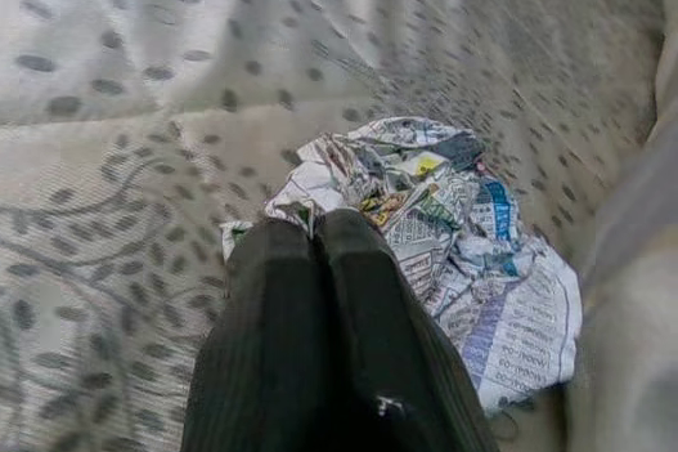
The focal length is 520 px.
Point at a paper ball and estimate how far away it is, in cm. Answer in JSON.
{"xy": [436, 232], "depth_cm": 13.3}
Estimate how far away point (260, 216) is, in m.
0.12
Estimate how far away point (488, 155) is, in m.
0.19
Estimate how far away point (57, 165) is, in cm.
10.9
